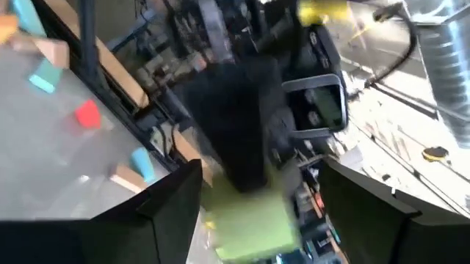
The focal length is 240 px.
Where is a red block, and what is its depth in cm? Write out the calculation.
Location: (87, 113)
Edge pixels: (83, 104), (94, 128)
Size in pixels = √((94 − 83)² + (128 − 104)²) = 26 px
Actual size ≈ 4.4 cm
Depth = focal length × actual size / size in pixels = 240 × 4.4 / 26 = 40.6 cm
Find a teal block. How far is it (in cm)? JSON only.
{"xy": [45, 79], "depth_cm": 36.2}
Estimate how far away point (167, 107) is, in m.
0.485
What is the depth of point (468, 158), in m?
2.778
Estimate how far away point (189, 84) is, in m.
0.132
